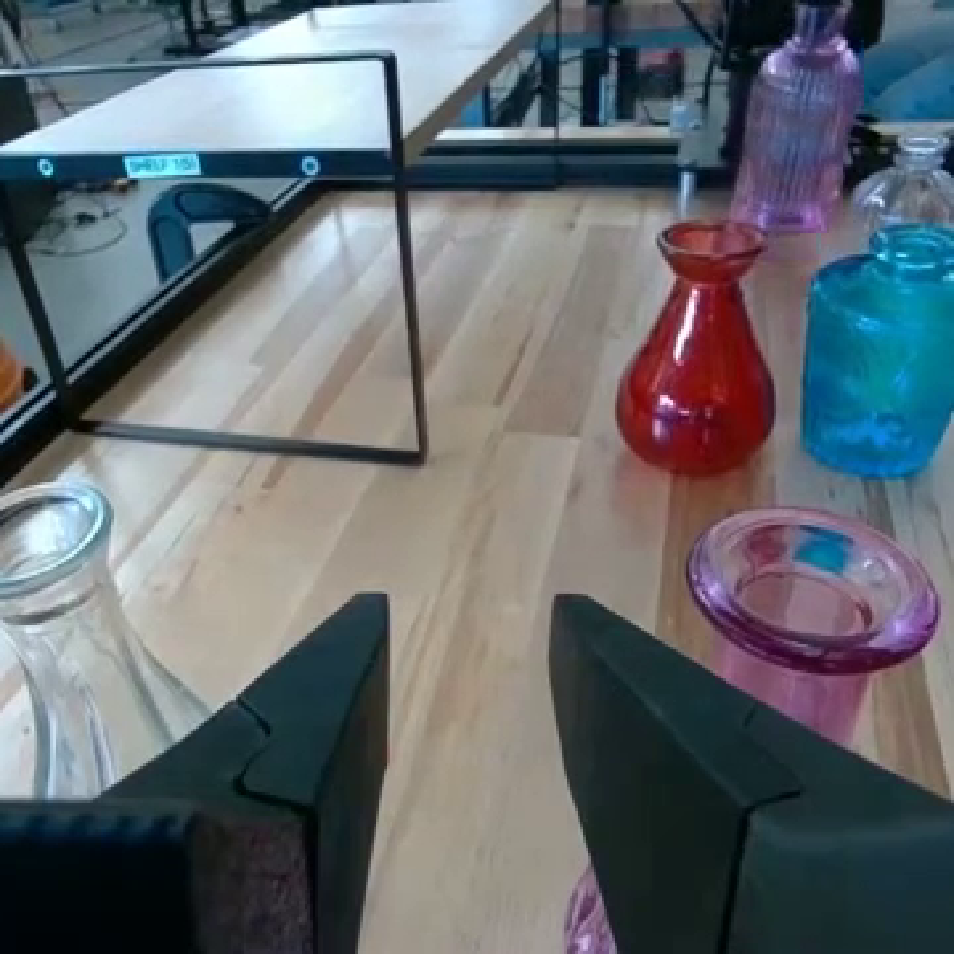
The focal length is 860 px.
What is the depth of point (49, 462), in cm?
44.8
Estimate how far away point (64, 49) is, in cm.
446.0
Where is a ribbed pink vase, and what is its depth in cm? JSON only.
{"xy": [812, 592], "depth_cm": 12.9}
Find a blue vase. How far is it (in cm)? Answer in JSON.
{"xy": [907, 306], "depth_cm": 33.1}
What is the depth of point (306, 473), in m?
0.42
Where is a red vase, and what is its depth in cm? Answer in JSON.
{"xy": [695, 401], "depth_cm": 36.6}
